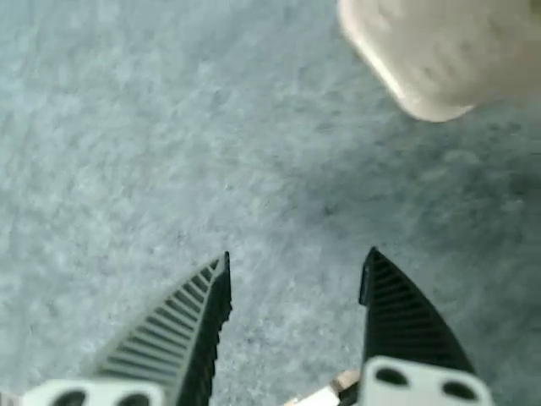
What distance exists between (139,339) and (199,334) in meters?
0.013

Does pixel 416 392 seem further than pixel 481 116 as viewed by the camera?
No

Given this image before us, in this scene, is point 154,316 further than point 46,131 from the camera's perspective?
No

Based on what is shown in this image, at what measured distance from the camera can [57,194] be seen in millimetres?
185

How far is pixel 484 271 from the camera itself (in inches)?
6.63

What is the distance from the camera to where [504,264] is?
6.57 inches

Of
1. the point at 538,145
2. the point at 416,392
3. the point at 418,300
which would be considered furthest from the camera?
the point at 538,145

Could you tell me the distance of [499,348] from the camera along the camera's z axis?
173 mm

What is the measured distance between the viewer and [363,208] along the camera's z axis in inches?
6.68

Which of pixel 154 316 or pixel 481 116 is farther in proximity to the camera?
pixel 481 116

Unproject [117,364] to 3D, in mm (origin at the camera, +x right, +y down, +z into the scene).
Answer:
(-30, 35, 81)

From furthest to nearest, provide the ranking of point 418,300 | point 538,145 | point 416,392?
1. point 538,145
2. point 418,300
3. point 416,392

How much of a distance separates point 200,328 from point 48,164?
13.4 centimetres

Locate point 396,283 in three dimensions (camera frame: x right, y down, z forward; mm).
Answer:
(37, 23, 105)

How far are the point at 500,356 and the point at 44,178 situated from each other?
8.93 inches

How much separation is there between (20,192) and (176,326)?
0.141 m

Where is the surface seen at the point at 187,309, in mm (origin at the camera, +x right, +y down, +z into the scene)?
(-19, 28, 97)

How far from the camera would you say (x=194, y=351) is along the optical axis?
86mm

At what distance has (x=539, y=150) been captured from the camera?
0.519 ft

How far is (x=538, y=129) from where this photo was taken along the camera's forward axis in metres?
0.157

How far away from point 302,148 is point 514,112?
0.286 feet

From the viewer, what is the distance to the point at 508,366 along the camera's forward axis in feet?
0.573

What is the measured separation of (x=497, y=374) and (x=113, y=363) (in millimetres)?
174
